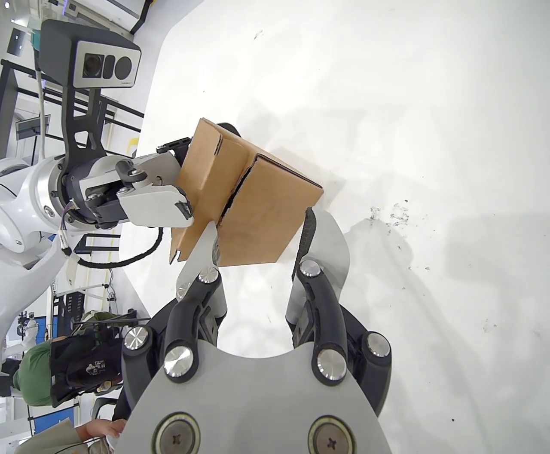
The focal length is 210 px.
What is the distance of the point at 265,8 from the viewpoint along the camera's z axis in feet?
0.783

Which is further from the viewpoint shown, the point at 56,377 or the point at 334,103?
the point at 56,377

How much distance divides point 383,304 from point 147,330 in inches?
5.33

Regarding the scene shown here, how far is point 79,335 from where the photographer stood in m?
1.321

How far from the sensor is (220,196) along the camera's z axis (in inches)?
5.33

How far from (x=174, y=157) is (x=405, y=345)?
0.727ft

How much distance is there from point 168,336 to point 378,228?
0.443 feet

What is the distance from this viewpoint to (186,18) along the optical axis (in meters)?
0.399

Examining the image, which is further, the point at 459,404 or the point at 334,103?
the point at 334,103

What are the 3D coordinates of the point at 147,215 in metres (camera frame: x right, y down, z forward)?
(-0.063, -0.002, 0.114)

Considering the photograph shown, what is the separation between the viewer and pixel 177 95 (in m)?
0.383

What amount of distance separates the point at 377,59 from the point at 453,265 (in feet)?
0.506

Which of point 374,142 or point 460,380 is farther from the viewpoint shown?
point 374,142

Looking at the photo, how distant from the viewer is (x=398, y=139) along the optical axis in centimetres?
13.3

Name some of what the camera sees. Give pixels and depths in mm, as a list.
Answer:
- carton [265, 206]: 148 mm

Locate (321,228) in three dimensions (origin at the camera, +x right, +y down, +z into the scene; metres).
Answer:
(0.029, 0.005, 0.098)

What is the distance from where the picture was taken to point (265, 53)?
231 millimetres

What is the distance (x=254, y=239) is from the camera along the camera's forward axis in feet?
0.531
